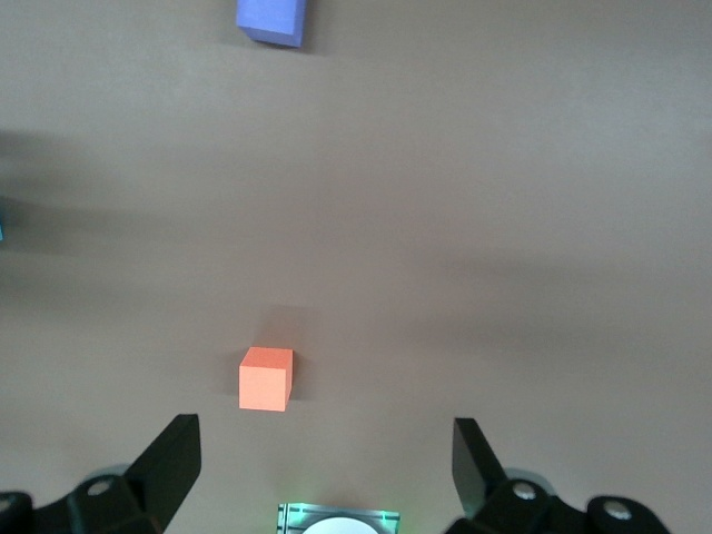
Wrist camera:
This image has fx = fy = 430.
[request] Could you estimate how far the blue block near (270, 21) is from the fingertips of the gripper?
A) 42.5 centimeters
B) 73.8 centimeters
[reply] A) 42.5 centimeters
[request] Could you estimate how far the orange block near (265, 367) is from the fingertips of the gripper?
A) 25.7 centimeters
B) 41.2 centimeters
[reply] B) 41.2 centimeters
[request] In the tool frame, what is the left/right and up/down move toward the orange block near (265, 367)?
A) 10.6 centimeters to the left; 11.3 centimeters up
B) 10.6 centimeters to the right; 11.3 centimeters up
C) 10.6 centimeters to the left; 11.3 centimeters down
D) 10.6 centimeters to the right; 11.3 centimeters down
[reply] C) 10.6 centimeters to the left; 11.3 centimeters down
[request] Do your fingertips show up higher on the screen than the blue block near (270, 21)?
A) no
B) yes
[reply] A) no
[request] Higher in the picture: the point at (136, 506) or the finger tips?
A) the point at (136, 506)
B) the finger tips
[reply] B) the finger tips
